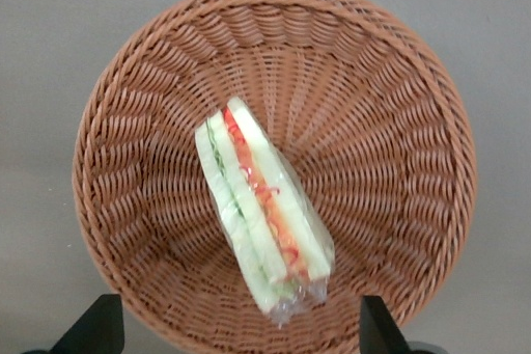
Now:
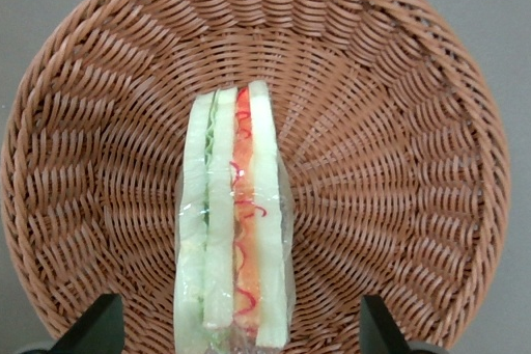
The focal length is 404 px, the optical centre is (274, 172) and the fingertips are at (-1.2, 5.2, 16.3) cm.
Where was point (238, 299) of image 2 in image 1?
[285, 256]
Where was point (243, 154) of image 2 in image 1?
[245, 156]
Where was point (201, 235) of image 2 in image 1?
[242, 225]
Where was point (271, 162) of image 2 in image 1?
[268, 153]
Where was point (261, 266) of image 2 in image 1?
[291, 227]
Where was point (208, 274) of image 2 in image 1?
[258, 248]
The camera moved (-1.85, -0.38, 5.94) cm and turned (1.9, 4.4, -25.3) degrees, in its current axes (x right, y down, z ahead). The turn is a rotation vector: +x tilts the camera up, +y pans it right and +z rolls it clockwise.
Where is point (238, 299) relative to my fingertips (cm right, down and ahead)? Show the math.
Match in image 1: (285, 256)
Lens distortion: small
With the camera's turn undone = (285, 256) rotated by (-1.9, -4.4, 25.3) degrees = (215, 260)
Disparity in y = 260 − 299 = -39 px
Pixels from centre = 260 − 172 = 88 px
Depth = (focal length × move down − pixels from centre × move ahead) ÷ disparity = (404 × (-0.38) − 88 × 5.94) ÷ (-39) = (-153.52 − 522.72) ÷ (-39) = -676.24 ÷ (-39) = 17.3 cm
Right of the camera = (x − centre x) × depth ÷ focal length = (238 − 274) × 17.3 ÷ 404 = -1.5 cm
Down from the camera = (y − centre y) × depth ÷ focal length = (299 − 172) × 17.3 ÷ 404 = 5.4 cm
From the fingertips = (right, down, depth) − fingertips = (-1.5, 5.4, 17.3) − (-1.2, 5.2, 16.3) = (-0.3, 0.2, 1.0) cm
Between the fingers? maybe
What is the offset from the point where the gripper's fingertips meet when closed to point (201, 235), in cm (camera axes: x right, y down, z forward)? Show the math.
Match in image 1: (242, 225)
Lens distortion: small
With the camera's turn undone = (242, 225) rotated by (-1.9, -4.4, 25.3) degrees = (188, 213)
Disparity in y = 213 − 235 = -22 px
Pixels from centre = 213 − 172 = 41 px
Depth = (focal length × move down − pixels from centre × move ahead) ÷ disparity = (404 × (-0.38) − 41 × 5.94) ÷ (-22) = (-153.52 − 243.54) ÷ (-22) = -397.06 ÷ (-22) = 18.0 cm
Right of the camera = (x − centre x) × depth ÷ focal length = (201 − 274) × 18.0 ÷ 404 = -3.3 cm
Down from the camera = (y − centre y) × depth ÷ focal length = (235 − 172) × 18.0 ÷ 404 = 2.8 cm
From the fingertips = (right, down, depth) − fingertips = (-3.3, 2.8, 18.0) − (-1.2, 5.2, 16.3) = (-2.1, -2.4, 1.7) cm
Between the fingers? no
